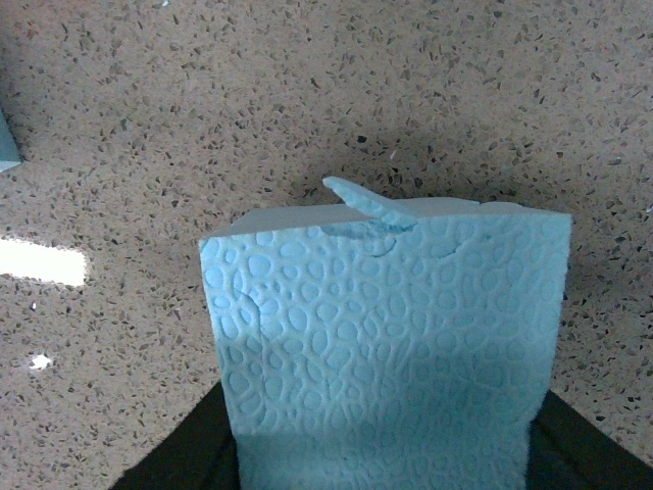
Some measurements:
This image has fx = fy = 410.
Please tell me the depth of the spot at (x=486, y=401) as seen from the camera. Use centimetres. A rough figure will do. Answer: Around 7 cm.
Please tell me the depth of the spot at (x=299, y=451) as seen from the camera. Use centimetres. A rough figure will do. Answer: Around 7 cm.
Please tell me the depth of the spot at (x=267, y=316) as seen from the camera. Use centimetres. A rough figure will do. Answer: Around 6 cm.
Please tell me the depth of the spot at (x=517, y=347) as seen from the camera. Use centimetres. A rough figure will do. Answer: Around 6 cm.
